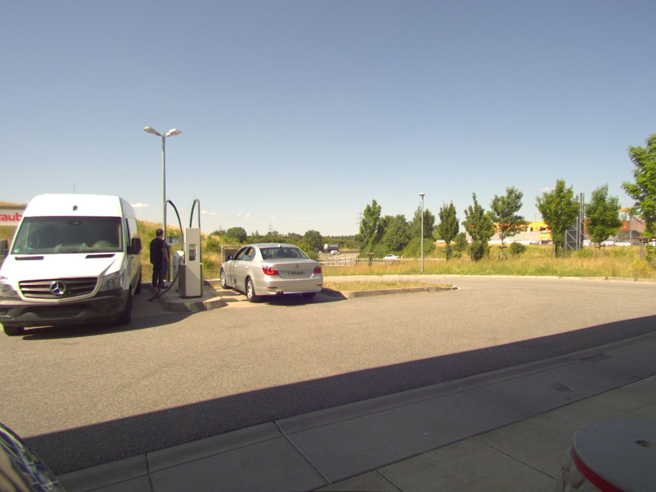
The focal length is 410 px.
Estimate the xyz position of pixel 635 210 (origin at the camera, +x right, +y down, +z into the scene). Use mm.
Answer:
(15602, -1756, 20235)

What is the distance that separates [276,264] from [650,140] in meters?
20.2

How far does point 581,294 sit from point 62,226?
13.0m

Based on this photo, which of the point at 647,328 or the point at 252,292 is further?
the point at 252,292

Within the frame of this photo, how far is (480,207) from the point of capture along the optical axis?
2935cm

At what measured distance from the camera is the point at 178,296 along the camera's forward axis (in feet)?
32.8

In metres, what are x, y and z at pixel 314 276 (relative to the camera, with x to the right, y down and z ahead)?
(-0.32, 0.73, 10.25)

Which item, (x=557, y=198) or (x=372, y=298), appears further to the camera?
(x=557, y=198)

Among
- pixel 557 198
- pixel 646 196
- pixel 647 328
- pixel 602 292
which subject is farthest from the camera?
pixel 557 198

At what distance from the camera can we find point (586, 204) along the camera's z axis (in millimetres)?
29379

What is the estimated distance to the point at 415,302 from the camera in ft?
32.9

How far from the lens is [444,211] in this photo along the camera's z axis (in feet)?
119

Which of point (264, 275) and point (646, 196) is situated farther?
point (646, 196)

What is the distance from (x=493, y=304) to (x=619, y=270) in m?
11.2

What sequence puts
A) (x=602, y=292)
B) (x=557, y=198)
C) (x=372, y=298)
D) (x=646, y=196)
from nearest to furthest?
(x=372, y=298)
(x=602, y=292)
(x=646, y=196)
(x=557, y=198)

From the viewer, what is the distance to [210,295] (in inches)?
400

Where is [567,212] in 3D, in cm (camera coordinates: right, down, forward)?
(1550, -211, 2596)

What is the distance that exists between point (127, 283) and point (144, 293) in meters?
4.45

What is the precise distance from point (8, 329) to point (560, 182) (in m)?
28.6

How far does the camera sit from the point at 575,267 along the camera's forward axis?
741 inches

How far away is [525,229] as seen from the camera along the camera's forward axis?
30.7 meters

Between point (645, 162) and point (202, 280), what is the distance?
69.9ft

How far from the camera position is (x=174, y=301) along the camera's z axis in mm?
9212
